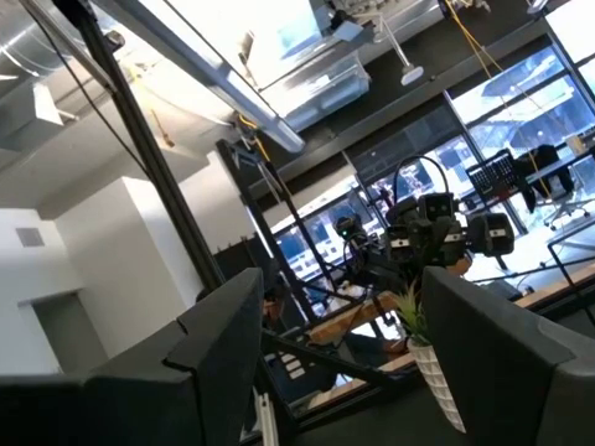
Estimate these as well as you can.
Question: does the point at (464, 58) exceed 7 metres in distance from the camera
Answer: No

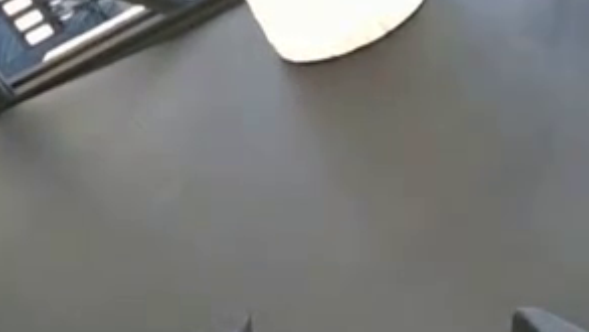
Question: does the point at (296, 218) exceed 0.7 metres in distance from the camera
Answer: No

